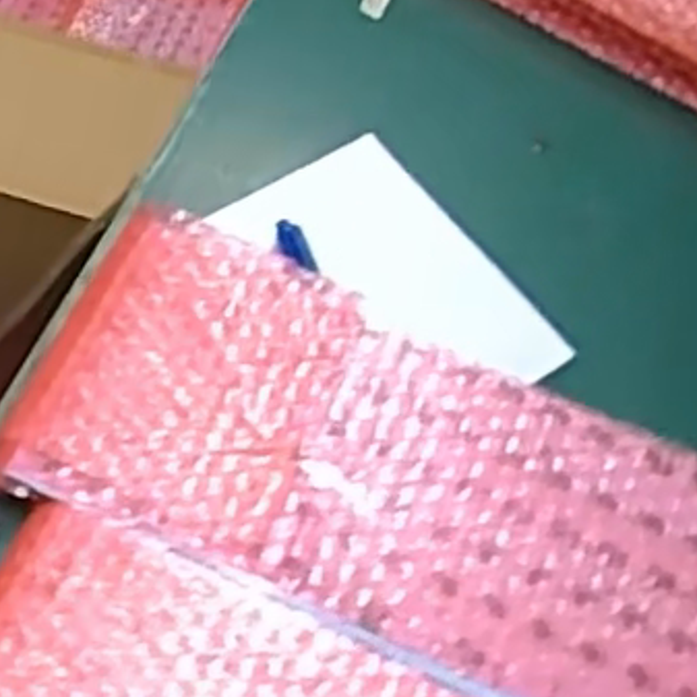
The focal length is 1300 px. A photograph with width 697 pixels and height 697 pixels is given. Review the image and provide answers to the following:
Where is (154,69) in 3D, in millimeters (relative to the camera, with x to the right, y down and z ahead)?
(-171, -247, 1130)

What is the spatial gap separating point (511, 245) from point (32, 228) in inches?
20.76

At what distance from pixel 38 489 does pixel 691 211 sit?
34.3 centimetres

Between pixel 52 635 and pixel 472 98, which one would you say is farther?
pixel 472 98

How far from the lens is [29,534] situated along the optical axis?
47.6 centimetres

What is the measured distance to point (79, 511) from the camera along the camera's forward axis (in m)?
0.485

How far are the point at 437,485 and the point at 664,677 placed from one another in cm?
10.4

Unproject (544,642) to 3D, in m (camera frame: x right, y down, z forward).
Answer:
(0.070, 0.105, 0.491)

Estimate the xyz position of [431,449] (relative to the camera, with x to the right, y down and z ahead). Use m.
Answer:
(0.031, 0.038, 0.508)

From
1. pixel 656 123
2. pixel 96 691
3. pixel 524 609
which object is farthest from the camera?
pixel 656 123

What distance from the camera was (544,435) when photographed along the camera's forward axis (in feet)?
1.691

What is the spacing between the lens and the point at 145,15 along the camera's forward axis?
3.991 feet

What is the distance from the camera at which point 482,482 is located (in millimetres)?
505

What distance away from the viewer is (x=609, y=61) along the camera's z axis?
0.686 meters

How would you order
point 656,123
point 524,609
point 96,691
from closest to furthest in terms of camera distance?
1. point 96,691
2. point 524,609
3. point 656,123

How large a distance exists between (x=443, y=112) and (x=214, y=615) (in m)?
0.317

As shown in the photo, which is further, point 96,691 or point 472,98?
point 472,98

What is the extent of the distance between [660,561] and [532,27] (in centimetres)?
31.0

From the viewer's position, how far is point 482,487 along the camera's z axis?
1.654 ft

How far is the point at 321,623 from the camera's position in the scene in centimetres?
47.5

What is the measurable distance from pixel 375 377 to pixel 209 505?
8.4 centimetres

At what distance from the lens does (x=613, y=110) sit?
2.219 ft

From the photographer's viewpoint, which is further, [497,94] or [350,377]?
[497,94]
